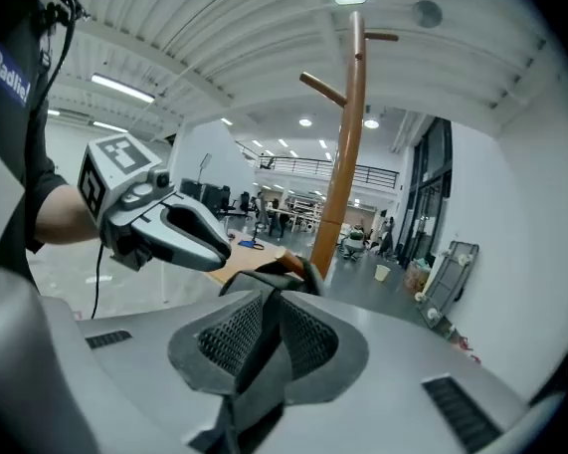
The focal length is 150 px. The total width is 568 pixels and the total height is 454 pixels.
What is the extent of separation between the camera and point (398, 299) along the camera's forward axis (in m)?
1.99

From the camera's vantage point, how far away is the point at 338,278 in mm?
2548

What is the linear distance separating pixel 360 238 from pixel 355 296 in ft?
5.61

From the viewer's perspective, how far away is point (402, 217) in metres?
4.33

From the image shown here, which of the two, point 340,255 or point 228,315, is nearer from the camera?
point 228,315

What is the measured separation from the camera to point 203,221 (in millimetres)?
169

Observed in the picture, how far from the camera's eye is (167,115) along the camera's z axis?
2.49 metres

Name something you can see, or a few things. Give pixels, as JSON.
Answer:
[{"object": "bag", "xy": [271, 276]}]

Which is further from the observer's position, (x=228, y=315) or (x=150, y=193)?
(x=150, y=193)

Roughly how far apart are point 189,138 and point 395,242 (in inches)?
265.68

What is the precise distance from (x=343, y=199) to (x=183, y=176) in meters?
4.17

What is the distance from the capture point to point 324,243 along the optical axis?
0.704 ft

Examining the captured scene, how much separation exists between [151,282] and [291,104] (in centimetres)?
301.6

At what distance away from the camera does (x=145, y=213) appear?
0.12 m

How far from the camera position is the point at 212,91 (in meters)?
1.71

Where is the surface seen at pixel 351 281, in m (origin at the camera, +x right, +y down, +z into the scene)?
(1.203, 0.962, 2.492)

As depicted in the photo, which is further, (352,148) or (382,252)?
(382,252)

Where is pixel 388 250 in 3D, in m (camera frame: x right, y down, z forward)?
(3.379, 0.770, 4.351)
